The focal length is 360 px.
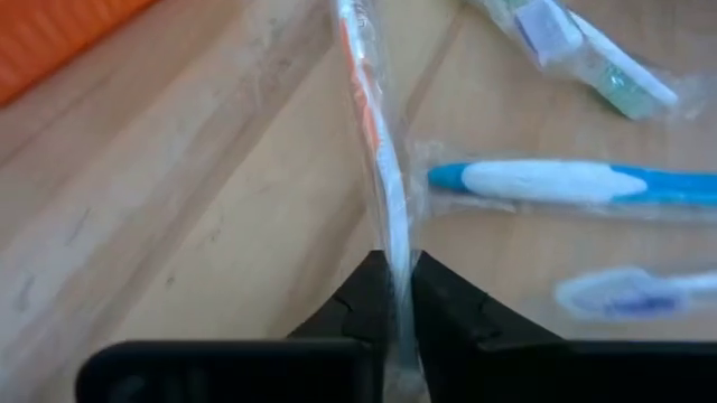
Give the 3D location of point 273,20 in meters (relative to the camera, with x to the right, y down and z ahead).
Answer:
(-0.037, -0.078, 0.153)

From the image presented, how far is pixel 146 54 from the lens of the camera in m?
0.141

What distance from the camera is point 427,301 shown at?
80mm

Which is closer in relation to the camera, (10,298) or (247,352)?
(247,352)

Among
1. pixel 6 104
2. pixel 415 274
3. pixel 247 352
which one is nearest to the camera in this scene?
pixel 247 352

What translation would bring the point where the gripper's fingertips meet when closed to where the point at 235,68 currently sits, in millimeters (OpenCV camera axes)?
(-59, -71, 31)

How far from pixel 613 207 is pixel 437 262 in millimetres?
72

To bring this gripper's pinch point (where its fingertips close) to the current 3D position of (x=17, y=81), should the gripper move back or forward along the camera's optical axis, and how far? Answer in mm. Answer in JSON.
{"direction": "forward", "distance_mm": 18}

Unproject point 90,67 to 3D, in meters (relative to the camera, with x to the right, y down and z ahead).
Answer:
(-0.103, -0.052, 0.136)

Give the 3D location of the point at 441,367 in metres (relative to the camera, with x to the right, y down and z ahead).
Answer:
(0.017, 0.034, 0.073)

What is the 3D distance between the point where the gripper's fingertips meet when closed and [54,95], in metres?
0.135

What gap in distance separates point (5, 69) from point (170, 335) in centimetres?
11.3

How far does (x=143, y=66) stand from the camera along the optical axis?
13.8 cm

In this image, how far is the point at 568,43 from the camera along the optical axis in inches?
5.63

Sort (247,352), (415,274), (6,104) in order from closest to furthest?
(247,352), (415,274), (6,104)

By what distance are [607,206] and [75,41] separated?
203 mm

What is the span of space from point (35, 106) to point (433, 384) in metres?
0.158

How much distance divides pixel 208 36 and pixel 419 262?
12.6cm

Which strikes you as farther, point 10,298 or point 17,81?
point 17,81

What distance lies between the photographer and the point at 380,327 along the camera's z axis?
0.206ft

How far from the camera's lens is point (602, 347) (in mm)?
34

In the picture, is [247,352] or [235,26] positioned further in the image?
[235,26]

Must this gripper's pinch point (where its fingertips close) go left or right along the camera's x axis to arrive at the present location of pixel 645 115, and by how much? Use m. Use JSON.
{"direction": "right", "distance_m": 0.098}

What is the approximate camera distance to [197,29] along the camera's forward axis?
0.486 feet

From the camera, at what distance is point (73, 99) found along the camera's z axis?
129 mm

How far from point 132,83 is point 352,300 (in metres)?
0.123

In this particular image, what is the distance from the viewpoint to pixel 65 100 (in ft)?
0.421
